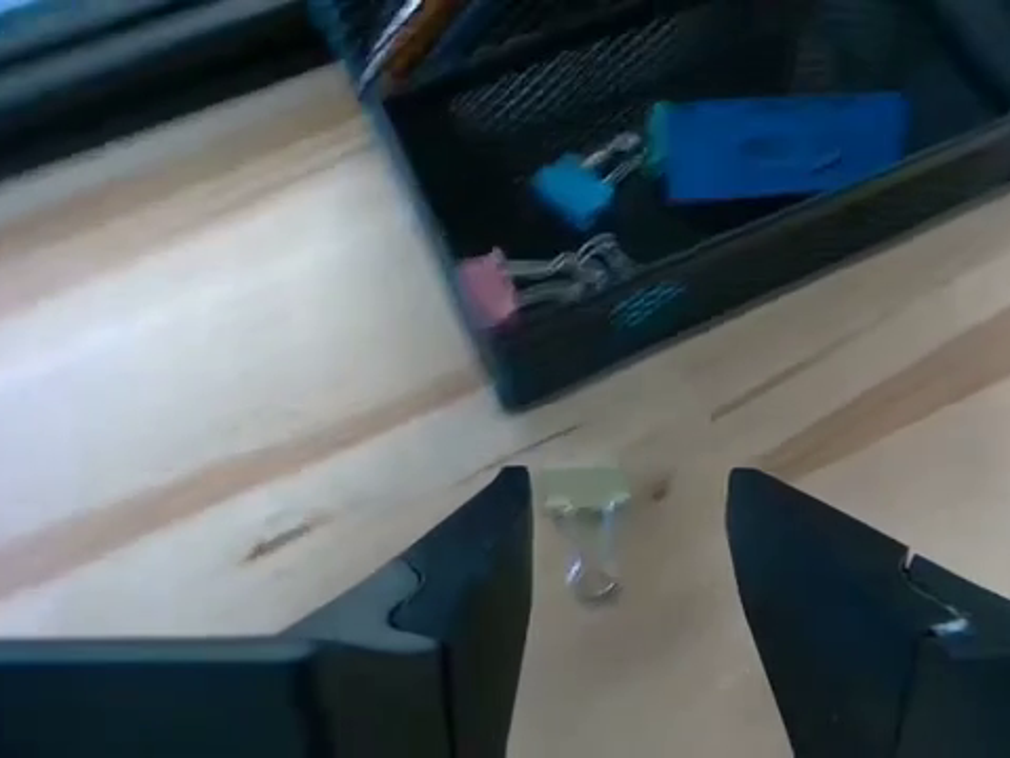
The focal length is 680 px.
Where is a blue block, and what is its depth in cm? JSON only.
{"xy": [777, 144], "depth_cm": 14.4}
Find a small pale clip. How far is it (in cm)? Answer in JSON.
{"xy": [588, 525], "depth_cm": 13.1}
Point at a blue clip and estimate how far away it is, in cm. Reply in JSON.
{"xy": [581, 188], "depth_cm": 15.0}
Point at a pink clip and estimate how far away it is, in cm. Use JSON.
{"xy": [503, 285], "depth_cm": 14.3}
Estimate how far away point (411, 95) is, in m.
0.155
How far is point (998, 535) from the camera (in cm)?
12.8
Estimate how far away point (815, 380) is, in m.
0.140
